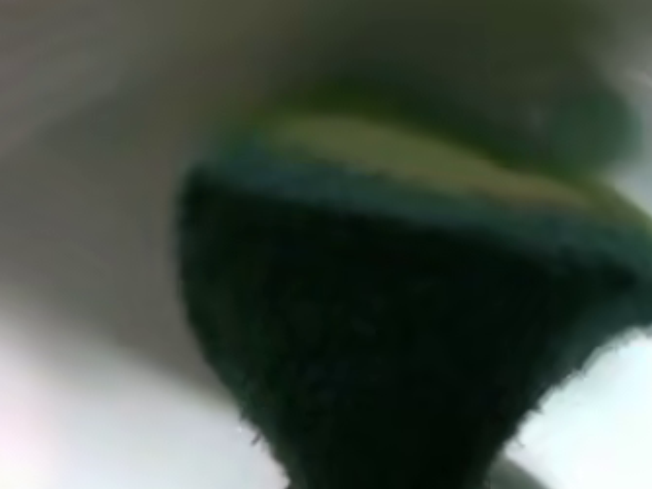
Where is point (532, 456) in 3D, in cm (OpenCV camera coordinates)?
(3.5, 3.6, 10.5)

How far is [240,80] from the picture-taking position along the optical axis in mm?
78

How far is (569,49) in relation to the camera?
7.7 centimetres

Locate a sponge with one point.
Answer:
(386, 359)

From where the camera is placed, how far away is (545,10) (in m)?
0.075

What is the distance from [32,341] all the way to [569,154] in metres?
0.080

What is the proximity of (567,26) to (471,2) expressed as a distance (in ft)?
0.041

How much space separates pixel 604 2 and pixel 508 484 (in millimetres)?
78

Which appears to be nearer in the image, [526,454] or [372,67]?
[372,67]

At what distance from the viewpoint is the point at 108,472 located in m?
0.105

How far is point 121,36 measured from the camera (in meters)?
0.076

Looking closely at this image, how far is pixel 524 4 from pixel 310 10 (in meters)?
0.026

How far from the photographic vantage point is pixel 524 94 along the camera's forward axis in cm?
8.0

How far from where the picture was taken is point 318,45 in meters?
0.076

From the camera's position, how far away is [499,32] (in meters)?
0.076

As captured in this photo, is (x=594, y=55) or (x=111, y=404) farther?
(x=111, y=404)

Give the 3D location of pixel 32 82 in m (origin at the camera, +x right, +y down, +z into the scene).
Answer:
(-0.035, -0.019, 0.078)
